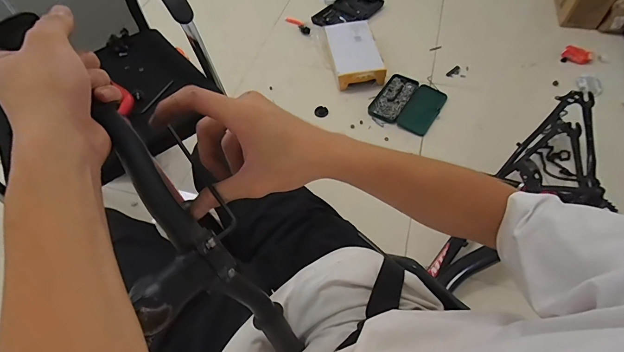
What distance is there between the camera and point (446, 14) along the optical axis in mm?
1615

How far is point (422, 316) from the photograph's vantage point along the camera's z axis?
1.112ft

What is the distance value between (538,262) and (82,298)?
1.117 feet

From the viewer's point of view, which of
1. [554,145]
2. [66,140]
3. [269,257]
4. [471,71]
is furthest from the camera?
[471,71]

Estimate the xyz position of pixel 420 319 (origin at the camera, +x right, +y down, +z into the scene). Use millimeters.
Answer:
(106, 139, 334)

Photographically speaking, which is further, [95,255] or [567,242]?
[567,242]

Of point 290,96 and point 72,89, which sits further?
point 290,96

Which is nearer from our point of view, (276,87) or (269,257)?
(269,257)

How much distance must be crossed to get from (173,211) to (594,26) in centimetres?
194.0

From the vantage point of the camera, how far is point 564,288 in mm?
278

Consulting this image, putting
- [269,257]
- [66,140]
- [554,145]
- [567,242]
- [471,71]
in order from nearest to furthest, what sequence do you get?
1. [66,140]
2. [567,242]
3. [269,257]
4. [554,145]
5. [471,71]

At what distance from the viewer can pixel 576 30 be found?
1521 millimetres

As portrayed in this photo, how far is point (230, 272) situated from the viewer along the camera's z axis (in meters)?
0.28

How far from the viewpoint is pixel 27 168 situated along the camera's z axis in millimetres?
198

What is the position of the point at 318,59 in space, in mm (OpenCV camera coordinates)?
(28, -530, 1560)

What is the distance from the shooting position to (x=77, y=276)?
0.19 metres

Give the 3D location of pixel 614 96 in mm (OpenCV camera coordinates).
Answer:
(1159, -305, 1315)

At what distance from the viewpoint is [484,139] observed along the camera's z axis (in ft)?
5.19

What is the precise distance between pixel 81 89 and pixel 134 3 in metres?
0.91

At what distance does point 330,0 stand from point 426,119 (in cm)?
88.4

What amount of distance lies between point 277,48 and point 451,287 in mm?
1226

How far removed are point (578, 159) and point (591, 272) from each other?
3.519ft

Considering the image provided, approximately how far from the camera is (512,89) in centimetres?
144.9
